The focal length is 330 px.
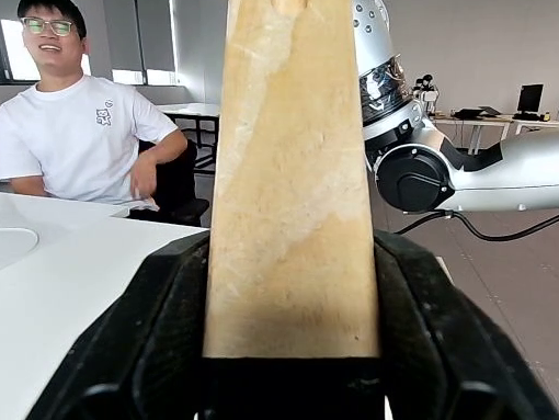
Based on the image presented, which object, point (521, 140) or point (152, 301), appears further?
point (521, 140)

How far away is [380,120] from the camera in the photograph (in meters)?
0.302

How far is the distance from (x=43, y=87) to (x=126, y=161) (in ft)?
1.018

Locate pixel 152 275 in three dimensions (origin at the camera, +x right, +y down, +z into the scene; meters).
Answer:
(-0.024, 0.013, 0.064)

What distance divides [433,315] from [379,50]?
0.273 metres

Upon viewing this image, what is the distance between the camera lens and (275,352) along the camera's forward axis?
65mm

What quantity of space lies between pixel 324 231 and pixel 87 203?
0.988 metres

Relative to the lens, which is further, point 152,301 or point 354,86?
point 354,86

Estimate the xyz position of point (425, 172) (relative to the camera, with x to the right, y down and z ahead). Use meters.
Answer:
(0.138, -0.035, 0.313)

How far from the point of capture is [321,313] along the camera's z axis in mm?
67

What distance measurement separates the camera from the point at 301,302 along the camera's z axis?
6.8cm

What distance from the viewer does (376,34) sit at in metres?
0.273

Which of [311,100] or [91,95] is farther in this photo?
[91,95]

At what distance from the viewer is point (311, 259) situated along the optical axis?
7.0 cm

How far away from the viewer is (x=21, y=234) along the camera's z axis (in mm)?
724

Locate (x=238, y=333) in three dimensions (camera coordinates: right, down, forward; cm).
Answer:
(-0.8, 2.5, 6.6)

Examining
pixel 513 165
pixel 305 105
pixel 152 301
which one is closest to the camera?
pixel 152 301

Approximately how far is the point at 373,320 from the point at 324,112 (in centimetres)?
4.8

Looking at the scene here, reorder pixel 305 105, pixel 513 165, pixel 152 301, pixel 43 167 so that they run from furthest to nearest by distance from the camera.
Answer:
pixel 43 167
pixel 513 165
pixel 305 105
pixel 152 301

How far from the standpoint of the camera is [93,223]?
793 millimetres

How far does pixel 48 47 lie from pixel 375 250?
1.222 metres

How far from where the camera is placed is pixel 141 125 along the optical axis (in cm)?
117.2
